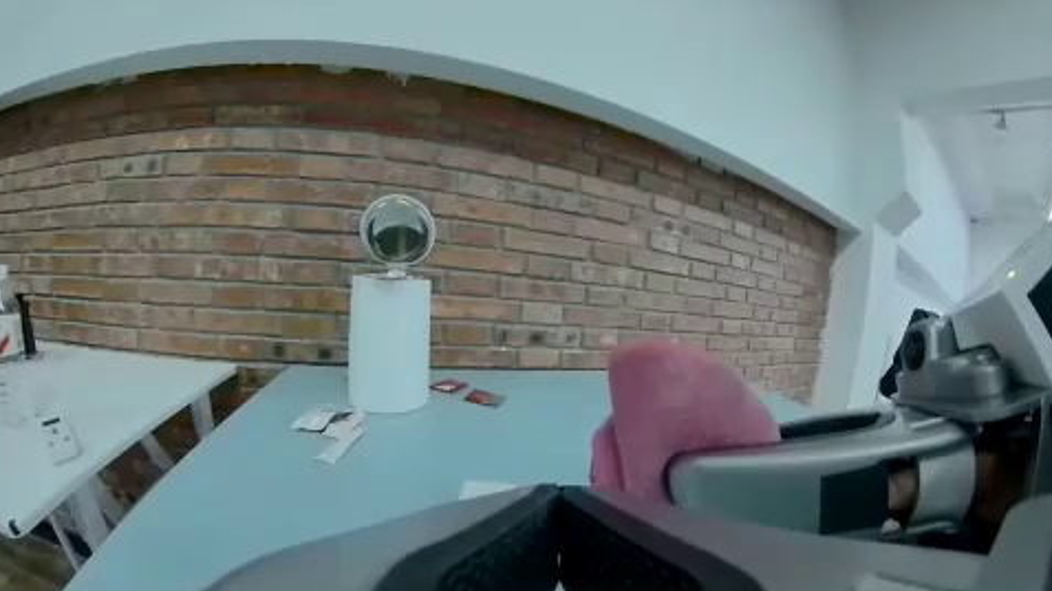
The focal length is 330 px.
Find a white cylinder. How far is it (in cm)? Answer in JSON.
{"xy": [384, 347], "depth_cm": 47.6}
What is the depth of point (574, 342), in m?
0.874
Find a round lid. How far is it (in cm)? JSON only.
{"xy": [398, 232], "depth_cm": 55.2}
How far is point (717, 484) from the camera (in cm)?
10.0
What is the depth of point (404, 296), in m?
0.477
